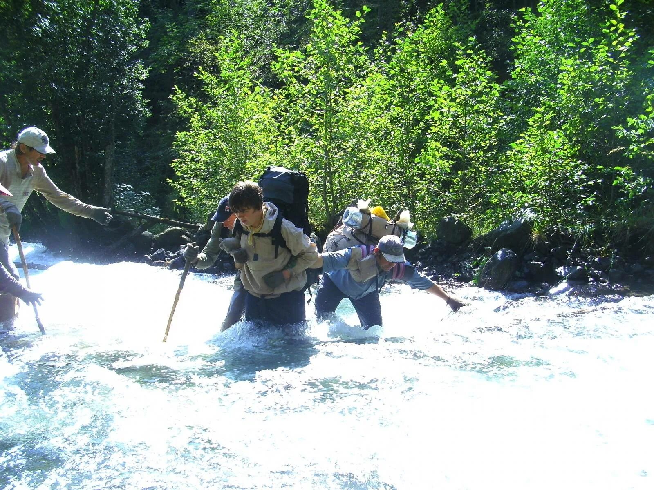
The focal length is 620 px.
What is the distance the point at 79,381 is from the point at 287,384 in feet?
5.40

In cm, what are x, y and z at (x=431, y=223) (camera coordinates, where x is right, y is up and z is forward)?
(208, 44, 1243)

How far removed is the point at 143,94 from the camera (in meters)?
27.1

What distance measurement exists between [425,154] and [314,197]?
2.71 meters

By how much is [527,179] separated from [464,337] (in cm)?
531

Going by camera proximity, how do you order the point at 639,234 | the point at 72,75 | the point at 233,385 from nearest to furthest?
the point at 233,385
the point at 639,234
the point at 72,75

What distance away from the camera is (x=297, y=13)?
29500 millimetres

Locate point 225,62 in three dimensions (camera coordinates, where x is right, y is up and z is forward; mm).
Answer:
(-2279, 4087, 13953)

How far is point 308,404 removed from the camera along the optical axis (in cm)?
446

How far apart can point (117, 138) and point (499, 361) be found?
60.2ft

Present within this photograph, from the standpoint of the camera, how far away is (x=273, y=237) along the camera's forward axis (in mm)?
5109

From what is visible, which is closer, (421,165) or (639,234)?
(639,234)

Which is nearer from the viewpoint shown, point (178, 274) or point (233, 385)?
point (233, 385)

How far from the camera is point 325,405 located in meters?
4.43

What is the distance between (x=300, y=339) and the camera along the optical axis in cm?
602

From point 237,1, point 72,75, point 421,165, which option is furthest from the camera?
point 237,1

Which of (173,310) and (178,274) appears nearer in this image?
(173,310)

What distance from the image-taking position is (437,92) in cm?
1095

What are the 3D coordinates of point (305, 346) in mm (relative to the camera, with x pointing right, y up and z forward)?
(-207, -956, 5902)

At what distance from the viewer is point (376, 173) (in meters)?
12.4

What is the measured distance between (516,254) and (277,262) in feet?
19.2

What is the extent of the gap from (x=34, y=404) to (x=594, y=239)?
8335 millimetres

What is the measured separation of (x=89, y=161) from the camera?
19859mm
